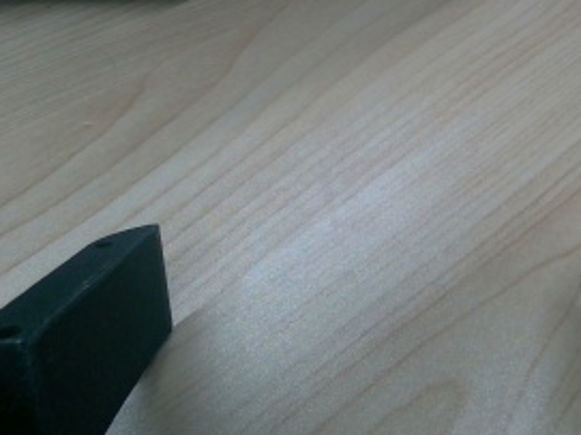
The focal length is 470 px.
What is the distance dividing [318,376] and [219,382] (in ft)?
0.060

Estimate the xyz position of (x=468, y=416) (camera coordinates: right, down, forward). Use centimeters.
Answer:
(3.1, 3.5, 7.9)

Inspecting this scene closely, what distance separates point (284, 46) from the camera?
14.8 cm

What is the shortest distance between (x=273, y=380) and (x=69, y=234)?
0.059 metres

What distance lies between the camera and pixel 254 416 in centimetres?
8.4

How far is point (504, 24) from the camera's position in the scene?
0.482 feet

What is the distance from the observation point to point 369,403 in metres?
0.082

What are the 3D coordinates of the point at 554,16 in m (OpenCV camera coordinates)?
(0.090, -0.069, 0.147)

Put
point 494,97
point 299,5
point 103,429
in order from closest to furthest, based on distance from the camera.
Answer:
point 103,429
point 494,97
point 299,5

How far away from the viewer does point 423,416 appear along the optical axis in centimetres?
8.0

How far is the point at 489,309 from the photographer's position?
0.090 m

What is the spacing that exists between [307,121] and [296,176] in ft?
0.066

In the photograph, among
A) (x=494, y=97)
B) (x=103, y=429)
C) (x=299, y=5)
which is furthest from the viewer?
(x=299, y=5)

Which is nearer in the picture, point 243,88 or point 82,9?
point 243,88

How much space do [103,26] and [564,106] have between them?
149 millimetres

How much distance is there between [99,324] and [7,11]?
15.2 centimetres

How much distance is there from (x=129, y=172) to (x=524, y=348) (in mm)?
100

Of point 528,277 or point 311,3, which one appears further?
point 311,3

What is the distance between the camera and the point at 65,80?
14.7cm

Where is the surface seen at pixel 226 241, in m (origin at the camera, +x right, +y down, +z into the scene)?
(-0.014, 0.005, 0.107)

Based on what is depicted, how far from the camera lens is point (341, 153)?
0.119 meters

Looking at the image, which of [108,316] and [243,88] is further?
[243,88]

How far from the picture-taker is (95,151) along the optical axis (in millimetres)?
128
